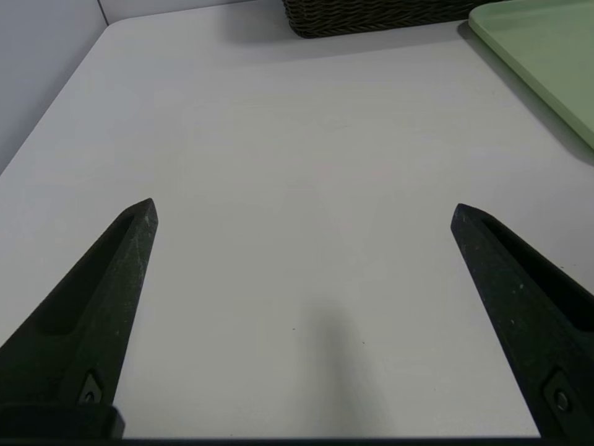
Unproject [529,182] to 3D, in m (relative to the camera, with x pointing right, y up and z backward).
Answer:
(0.141, 0.025, -0.251)

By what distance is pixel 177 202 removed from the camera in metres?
0.265

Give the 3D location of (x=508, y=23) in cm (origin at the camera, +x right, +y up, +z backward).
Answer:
(21.1, 19.9, -41.0)

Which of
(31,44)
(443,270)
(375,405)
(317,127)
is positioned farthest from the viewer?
(31,44)

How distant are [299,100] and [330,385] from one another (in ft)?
0.809

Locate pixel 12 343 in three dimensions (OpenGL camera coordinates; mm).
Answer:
(-51, -22, -68)

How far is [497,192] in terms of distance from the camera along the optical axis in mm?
247

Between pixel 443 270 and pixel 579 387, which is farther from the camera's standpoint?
pixel 443 270

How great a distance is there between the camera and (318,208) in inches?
9.80

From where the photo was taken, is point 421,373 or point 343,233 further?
point 343,233

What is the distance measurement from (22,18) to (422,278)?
0.430 metres

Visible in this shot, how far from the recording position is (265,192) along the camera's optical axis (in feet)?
0.867

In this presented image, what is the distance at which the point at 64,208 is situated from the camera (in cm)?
27.0

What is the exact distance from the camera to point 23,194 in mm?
285

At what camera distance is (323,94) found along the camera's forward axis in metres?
0.348

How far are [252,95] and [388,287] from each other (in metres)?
0.228

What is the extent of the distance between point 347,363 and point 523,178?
0.545 feet

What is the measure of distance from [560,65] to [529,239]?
20.7 centimetres

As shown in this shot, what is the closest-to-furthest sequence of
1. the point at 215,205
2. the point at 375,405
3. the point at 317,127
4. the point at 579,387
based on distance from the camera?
the point at 579,387 < the point at 375,405 < the point at 215,205 < the point at 317,127

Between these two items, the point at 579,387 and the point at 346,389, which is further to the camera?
the point at 346,389

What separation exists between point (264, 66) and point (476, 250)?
1.114 ft

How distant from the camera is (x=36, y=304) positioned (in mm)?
213

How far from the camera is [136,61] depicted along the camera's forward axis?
439mm
